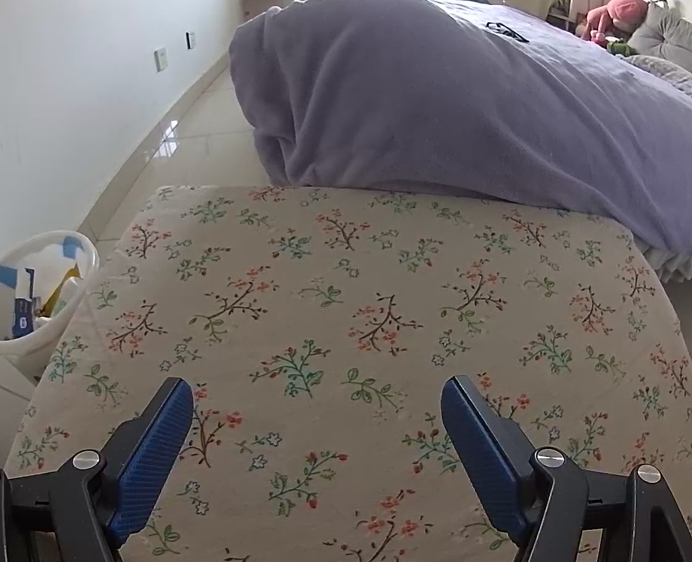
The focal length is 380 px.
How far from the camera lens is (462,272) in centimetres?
33.1

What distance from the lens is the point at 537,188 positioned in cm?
38.3

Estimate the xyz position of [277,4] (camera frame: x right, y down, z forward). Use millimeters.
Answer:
(-497, -2180, 2383)

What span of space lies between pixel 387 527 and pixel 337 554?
0.033m

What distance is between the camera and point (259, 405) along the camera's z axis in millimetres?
242

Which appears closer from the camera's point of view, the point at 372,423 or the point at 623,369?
the point at 372,423

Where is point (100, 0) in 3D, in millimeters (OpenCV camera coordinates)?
(-679, -808, 692)

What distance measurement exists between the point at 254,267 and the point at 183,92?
4.891ft

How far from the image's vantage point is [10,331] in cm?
35.9

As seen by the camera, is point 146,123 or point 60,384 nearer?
point 60,384

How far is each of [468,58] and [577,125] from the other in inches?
6.28

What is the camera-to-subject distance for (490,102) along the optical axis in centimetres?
35.4

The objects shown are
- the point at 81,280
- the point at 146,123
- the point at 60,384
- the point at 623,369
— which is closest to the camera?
the point at 60,384

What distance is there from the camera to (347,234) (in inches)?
14.32

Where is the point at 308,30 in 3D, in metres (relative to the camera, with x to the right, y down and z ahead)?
(-0.037, -0.280, 0.359)

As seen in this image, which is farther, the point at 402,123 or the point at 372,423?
the point at 402,123

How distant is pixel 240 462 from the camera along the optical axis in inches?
8.40

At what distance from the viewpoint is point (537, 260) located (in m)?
0.345

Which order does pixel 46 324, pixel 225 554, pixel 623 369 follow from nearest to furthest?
1. pixel 225 554
2. pixel 623 369
3. pixel 46 324

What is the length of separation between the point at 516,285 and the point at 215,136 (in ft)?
4.119

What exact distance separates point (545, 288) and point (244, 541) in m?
0.315

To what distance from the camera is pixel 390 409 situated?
0.796ft

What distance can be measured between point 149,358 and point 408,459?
0.661ft
